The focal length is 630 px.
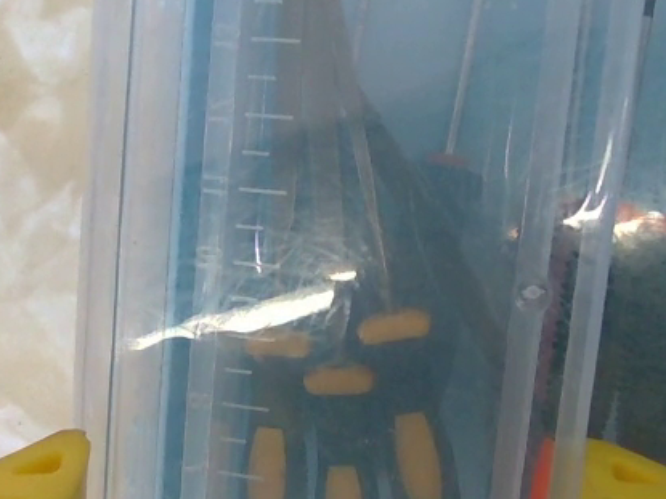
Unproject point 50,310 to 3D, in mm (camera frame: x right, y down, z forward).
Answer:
(-102, 22, 227)

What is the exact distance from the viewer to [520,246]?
3.72 inches

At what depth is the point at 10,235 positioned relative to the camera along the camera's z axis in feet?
0.741

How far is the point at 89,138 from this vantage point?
8.60 inches

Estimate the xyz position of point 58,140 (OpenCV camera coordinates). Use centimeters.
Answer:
(-9.7, -3.8, 22.1)

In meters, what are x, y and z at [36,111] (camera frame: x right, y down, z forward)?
(-0.105, -0.049, 0.221)

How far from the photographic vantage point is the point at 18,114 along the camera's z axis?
0.727 ft

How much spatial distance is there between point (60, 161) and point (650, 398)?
19.8cm

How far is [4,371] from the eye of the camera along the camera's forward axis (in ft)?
0.758

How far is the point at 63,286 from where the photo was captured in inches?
8.87

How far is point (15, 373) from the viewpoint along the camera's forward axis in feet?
0.756

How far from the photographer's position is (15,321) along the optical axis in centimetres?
22.9

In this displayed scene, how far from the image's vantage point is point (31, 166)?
0.223 meters
